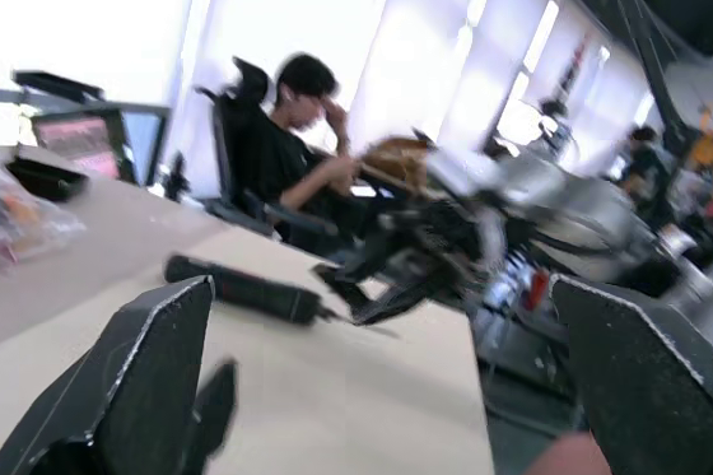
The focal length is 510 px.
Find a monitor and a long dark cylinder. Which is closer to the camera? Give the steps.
Monitor: pixel (97, 141), depth ≈ 98.2 cm
Long dark cylinder: pixel (245, 288), depth ≈ 54.4 cm
Compare the depths: 54.4 < 98.2
Closer: long dark cylinder
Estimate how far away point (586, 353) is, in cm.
8.9
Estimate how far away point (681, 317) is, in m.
0.074
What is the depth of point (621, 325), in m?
0.079
